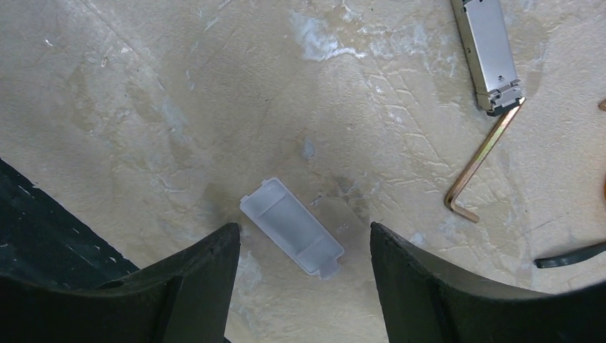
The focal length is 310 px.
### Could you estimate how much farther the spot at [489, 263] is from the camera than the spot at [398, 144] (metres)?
about 0.027 meters

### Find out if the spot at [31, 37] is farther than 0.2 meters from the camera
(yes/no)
no

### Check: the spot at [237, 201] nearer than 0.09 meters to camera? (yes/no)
no

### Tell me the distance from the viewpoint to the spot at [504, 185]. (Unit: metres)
about 0.155 meters

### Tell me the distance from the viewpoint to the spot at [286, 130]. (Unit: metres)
about 0.140 meters

